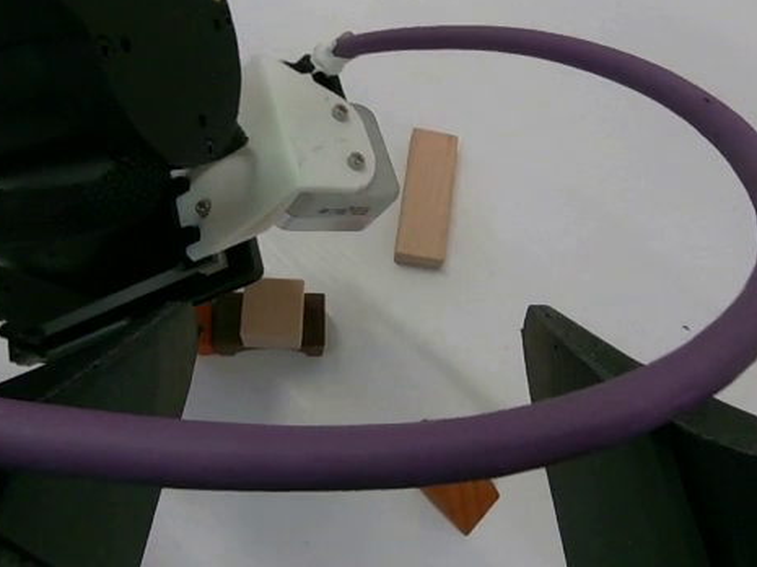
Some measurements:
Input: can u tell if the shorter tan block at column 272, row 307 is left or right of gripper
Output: Left
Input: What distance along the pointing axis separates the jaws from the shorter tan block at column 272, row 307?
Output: About 9.6 centimetres
